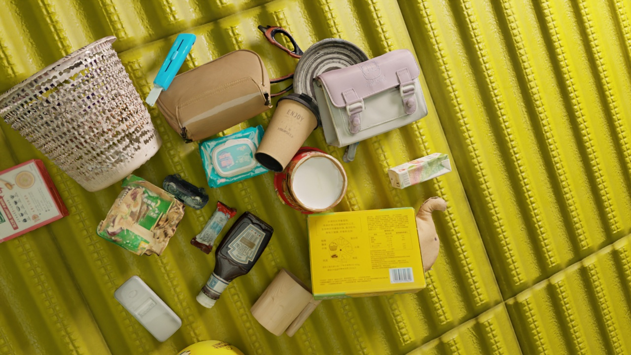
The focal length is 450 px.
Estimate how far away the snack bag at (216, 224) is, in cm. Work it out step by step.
Edge pixels: (227, 205), (199, 248)
Real size ≈ 10.0 cm
Size in pixels = √((227 - 199)² + (248 - 205)²) = 51 px
Distance = focal length · real size / size in pixels = 450 · 10.0 / 51 = 88.2 cm
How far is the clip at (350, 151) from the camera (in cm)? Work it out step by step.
Edge pixels: (353, 143), (346, 162)
Real size ≈ 4.2 cm
Size in pixels = √((353 - 346)² + (162 - 143)²) = 20 px
Distance = focal length · real size / size in pixels = 450 · 4.2 / 20 = 94.5 cm
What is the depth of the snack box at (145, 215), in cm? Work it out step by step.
Edge pixels: (159, 187), (125, 249)
Real size ≈ 12.6 cm
Size in pixels = √((159 - 125)² + (249 - 187)²) = 71 px
Distance = focal length · real size / size in pixels = 450 · 12.6 / 71 = 79.9 cm
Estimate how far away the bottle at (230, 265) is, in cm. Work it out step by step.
Edge pixels: (260, 218), (202, 305)
Real size ≈ 20.3 cm
Size in pixels = √((260 - 202)² + (305 - 218)²) = 105 px
Distance = focal length · real size / size in pixels = 450 · 20.3 / 105 = 87.0 cm
